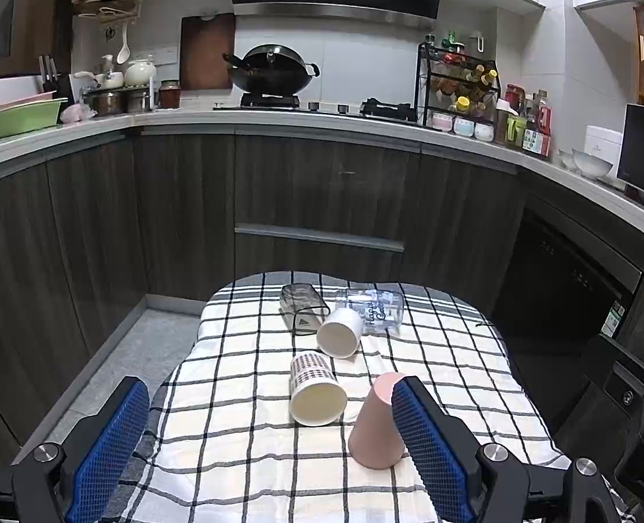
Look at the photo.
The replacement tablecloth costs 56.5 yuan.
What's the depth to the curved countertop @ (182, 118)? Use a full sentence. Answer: In camera coordinates, the curved countertop @ (182, 118) has a depth of 1.031m.
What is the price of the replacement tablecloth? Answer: 56.5 yuan
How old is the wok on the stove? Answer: I can't tell the wok's age from the photo.
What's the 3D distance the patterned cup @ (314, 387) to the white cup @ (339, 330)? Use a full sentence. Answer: distance from the patterned cup @ (314, 387) to the white cup @ (339, 330) is roughly 0.148m
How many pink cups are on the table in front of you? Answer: There is one pink cup on the table.
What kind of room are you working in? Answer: A kitchen
